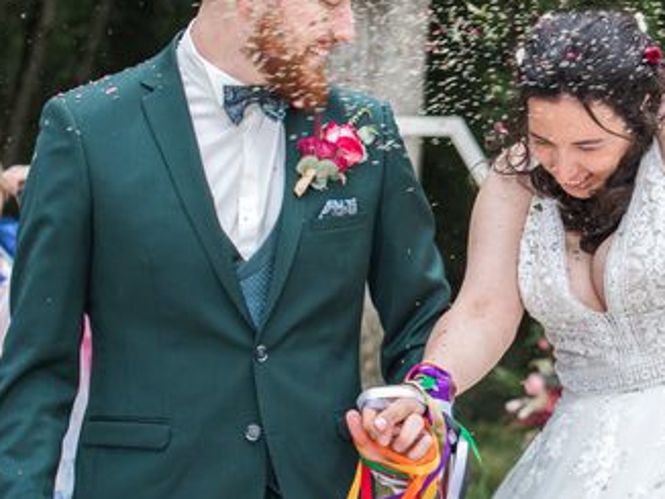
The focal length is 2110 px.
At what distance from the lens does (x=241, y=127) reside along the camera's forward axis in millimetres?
3375

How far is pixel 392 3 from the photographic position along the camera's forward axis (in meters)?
9.36

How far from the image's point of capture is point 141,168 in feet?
10.8

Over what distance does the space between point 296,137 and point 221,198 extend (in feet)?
0.52

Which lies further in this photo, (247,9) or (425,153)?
(425,153)

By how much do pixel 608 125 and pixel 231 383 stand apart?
0.80 metres

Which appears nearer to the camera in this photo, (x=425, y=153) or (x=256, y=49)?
(x=256, y=49)

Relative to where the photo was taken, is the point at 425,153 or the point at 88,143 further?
the point at 425,153

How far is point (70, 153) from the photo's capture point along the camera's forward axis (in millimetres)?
3296

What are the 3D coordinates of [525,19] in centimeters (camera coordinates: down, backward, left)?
(-59, -539, -50)

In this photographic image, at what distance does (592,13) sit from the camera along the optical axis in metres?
3.69

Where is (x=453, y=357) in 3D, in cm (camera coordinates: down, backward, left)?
(18, -356, -21)

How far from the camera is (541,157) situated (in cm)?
358

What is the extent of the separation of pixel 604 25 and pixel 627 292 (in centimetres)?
47

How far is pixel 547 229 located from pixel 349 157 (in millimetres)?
589

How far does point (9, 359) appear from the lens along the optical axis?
3.29m

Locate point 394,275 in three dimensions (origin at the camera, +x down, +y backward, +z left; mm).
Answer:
(43, -3443, -102)

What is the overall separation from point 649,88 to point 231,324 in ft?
2.81

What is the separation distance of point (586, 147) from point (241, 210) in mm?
620

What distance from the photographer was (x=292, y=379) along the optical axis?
3.29m

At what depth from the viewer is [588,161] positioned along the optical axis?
3.56m
